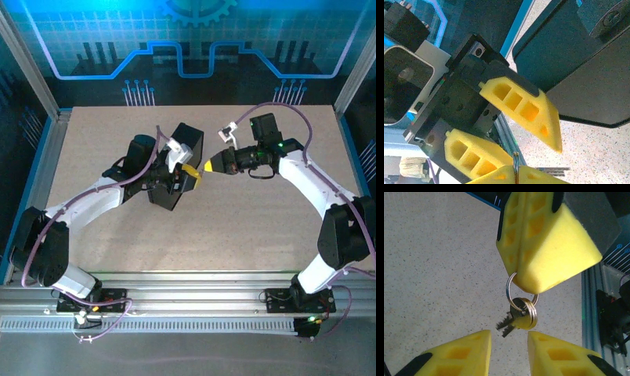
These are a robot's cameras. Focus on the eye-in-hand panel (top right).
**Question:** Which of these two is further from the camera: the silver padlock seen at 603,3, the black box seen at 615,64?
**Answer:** black box

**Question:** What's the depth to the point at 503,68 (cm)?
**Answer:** 13.6

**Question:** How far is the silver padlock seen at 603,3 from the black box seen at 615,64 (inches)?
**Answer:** 1.9

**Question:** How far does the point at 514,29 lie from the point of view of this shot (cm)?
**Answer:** 71.5

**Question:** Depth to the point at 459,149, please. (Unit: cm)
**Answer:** 13.5

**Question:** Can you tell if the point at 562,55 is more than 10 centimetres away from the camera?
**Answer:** Yes

